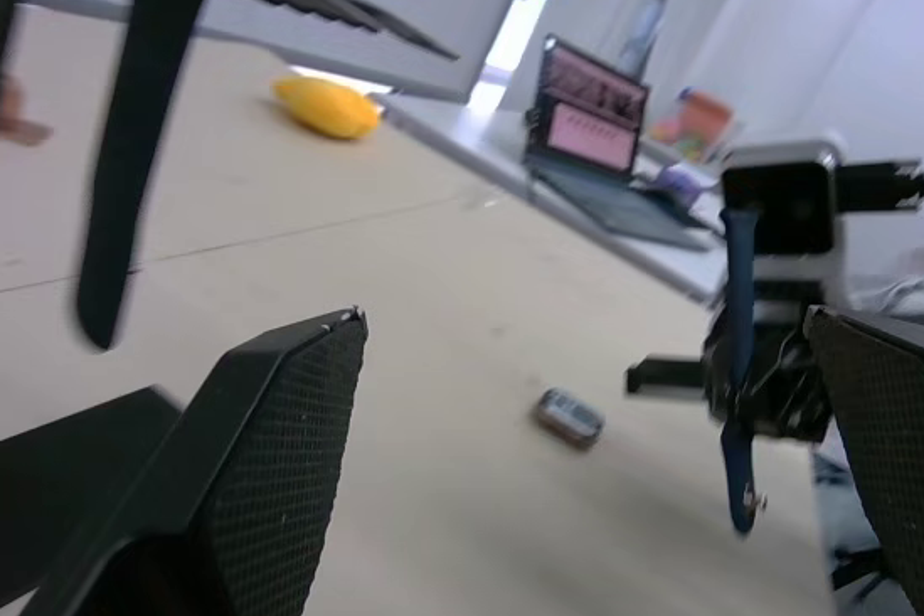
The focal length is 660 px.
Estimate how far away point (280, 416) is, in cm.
7.1
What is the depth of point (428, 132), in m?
0.804
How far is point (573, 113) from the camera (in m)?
1.152
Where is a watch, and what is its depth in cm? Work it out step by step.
Position in the image: (571, 414)
Opposite edges: (539, 400), (597, 437)
Size in pixels = √((597 - 539)² + (437 - 400)²) = 69 px
True size ≈ 3.8 cm
Distance = focal length × true size / size in pixels = 660 × 3.8 / 69 = 36.3 cm
